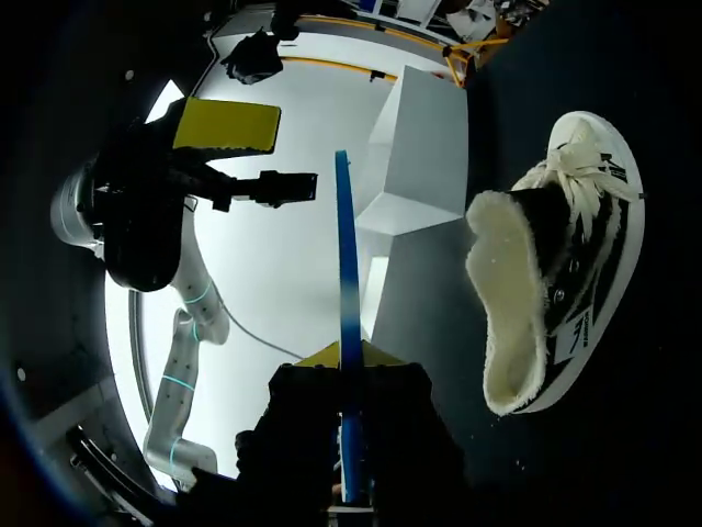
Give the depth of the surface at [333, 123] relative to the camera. 1.52 m
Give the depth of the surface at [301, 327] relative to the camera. 1.57 m
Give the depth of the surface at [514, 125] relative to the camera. 0.22 m
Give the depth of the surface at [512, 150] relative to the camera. 0.23 m
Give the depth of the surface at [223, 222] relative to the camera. 1.49 m
